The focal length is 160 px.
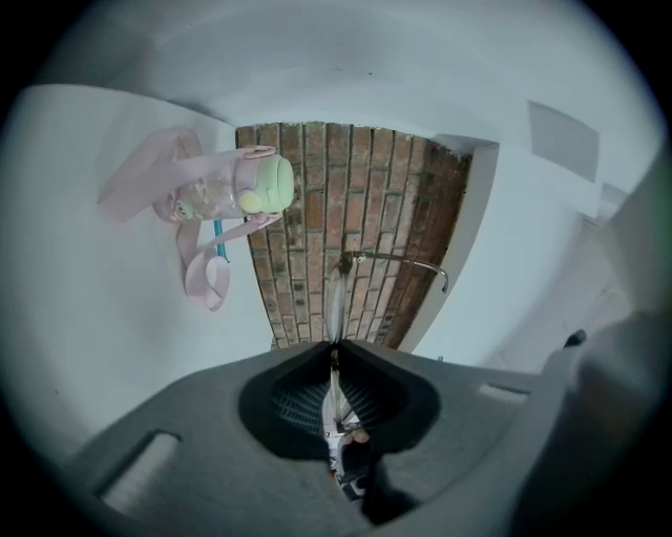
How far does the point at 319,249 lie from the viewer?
0.507 m

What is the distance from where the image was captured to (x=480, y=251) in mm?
399

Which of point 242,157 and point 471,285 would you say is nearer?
point 242,157

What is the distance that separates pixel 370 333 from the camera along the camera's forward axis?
0.839 metres

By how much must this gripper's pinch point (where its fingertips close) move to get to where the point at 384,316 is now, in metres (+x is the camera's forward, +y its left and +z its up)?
(0.654, -0.243, -0.196)

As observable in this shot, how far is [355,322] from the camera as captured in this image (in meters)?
0.759

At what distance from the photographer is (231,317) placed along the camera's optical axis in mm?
368

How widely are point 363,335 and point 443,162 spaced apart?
0.869 metres

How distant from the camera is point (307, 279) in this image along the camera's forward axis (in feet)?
1.858

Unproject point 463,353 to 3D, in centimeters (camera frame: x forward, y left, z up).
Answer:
(82.6, -87.4, -59.3)

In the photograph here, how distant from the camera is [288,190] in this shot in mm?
169

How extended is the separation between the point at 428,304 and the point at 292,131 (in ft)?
2.647

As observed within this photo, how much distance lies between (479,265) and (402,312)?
1.430 feet

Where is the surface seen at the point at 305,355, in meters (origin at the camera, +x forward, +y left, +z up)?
(0.080, 0.017, -0.048)

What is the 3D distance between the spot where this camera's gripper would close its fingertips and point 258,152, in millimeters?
195

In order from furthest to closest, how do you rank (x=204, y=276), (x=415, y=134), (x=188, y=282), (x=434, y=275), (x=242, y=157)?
(x=434, y=275)
(x=415, y=134)
(x=204, y=276)
(x=188, y=282)
(x=242, y=157)

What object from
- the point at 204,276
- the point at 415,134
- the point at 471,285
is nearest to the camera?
the point at 204,276

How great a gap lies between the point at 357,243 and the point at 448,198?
368 millimetres

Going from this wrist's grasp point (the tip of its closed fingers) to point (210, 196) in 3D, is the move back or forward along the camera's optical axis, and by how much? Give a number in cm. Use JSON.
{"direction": "forward", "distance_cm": 3.1}

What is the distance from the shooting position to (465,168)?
0.407 meters

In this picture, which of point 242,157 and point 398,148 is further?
point 398,148

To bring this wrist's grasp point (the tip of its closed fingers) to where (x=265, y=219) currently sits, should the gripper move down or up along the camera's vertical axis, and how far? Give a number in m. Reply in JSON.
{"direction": "up", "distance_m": 0.112}

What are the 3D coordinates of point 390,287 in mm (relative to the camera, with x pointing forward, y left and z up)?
(651, -233, -88)

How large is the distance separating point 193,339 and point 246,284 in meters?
0.246

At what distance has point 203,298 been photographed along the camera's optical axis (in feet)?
0.719

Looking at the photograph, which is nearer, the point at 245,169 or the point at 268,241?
the point at 245,169

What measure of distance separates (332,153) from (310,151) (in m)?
0.058
